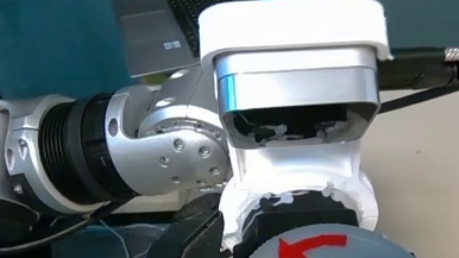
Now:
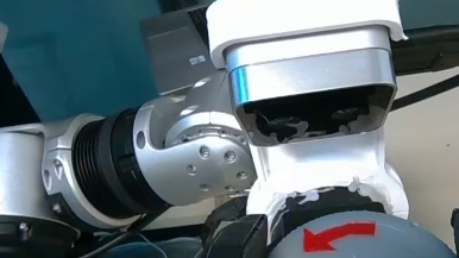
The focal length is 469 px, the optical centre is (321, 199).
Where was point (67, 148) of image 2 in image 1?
[33, 128]
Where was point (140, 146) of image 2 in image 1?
[112, 134]
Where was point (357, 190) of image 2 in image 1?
[330, 195]
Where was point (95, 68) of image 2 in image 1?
[61, 42]
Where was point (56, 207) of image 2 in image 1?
[17, 188]
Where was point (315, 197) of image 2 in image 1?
[289, 200]
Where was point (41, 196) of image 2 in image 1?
[1, 176]
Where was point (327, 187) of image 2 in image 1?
[301, 190]
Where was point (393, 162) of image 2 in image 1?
[366, 169]
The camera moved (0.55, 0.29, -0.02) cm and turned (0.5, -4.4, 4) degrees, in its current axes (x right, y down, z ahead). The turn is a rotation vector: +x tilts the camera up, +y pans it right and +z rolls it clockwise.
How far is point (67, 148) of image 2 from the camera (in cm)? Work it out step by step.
Same point in image 1: (33, 128)
Lens distortion: small
Corrected for the turn = (33, 128) rotated by (-0.5, 4.4, -4) degrees = (77, 153)
Disparity in x = 77 - 67 = 10 px
Pixels from centre = 77 - 321 = -244 px
Depth = (focal length * move right - pixels from centre * move ahead) / disparity = (469 * 0.55 - (-244) * (-0.02)) / 10 = (257.95 - 4.88) / 10 = 253.07 / 10 = 25.3 cm
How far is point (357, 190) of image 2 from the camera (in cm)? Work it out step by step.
Same point in image 1: (330, 195)
Lens distortion: small
Corrected for the turn = (330, 195) rotated by (-0.5, 4.4, -4) degrees = (366, 197)
Disparity in x = 366 - 357 = 9 px, too small to triangulate
Depth: about 18.9 cm
